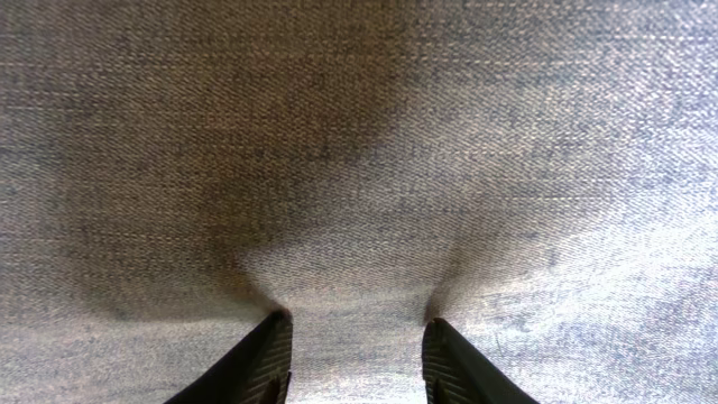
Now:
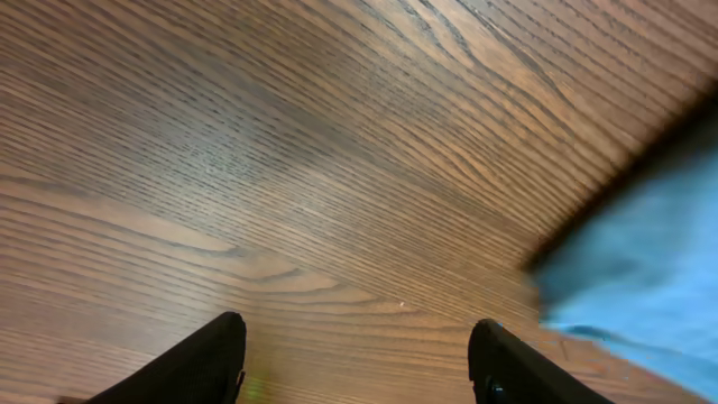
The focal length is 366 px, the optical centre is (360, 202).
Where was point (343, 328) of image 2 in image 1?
hidden
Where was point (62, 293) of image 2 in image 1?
out of view
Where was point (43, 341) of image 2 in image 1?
out of view
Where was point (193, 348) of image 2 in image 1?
on the gripper
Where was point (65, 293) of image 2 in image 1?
out of view
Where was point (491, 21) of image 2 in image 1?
out of view
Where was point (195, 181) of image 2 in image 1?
out of view
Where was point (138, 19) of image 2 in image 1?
out of view
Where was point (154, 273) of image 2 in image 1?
out of view
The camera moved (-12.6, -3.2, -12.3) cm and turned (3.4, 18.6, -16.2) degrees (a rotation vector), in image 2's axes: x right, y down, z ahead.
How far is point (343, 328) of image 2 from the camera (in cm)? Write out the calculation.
Same point in image 1: hidden, so can't triangulate
Estimated depth ≈ 26.0 cm
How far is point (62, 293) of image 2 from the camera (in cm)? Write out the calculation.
Same point in image 1: out of view, so can't triangulate
Estimated depth ≈ 21.1 cm
